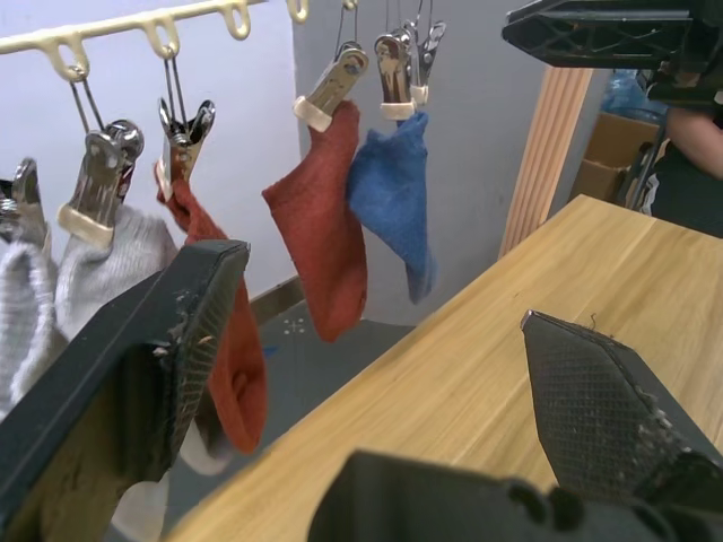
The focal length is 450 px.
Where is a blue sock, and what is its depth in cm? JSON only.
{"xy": [388, 175], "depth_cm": 29.3}
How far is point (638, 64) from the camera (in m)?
0.18
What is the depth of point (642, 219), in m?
0.45
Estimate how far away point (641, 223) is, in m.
0.45
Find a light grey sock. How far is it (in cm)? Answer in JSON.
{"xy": [94, 276], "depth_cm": 18.8}
